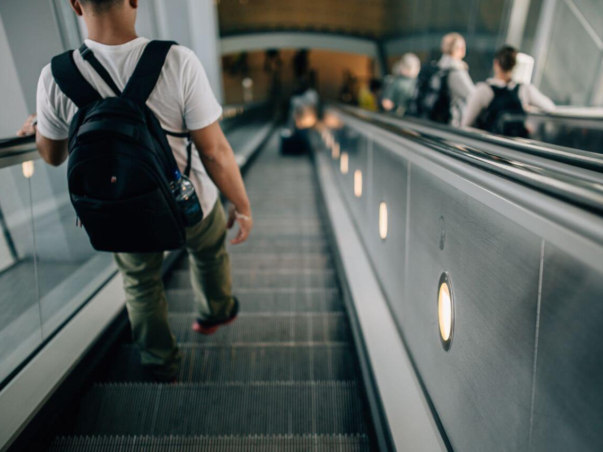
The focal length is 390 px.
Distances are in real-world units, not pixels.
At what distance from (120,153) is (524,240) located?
1258mm

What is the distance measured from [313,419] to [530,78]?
8.16m

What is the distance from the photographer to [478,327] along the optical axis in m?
1.13

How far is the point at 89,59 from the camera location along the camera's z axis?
1.43 meters

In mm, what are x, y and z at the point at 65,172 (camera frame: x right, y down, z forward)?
(-1524, -346, 2541)

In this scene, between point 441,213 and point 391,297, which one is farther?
point 391,297

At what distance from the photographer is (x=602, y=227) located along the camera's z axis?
60 centimetres

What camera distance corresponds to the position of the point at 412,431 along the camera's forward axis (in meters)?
1.48

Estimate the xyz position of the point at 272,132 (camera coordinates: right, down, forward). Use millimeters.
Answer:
(-1254, -4035, 16826)

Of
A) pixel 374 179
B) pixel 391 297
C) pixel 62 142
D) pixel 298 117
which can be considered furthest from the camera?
pixel 298 117

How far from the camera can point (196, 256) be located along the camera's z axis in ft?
6.96

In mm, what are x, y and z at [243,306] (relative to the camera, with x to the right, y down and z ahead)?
(-437, 602, 2925)

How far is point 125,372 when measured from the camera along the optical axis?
221 centimetres

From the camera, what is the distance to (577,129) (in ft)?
12.4

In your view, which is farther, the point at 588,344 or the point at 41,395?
the point at 41,395

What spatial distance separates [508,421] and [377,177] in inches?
76.0

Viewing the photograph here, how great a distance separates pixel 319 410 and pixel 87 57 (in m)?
1.83

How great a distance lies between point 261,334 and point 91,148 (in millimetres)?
1638

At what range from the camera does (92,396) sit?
78.7 inches

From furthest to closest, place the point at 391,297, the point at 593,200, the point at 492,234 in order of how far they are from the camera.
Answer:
the point at 391,297, the point at 492,234, the point at 593,200

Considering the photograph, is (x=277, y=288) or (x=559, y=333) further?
(x=277, y=288)

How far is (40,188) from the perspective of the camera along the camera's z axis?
6.93 ft

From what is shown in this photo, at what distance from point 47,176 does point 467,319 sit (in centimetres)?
228
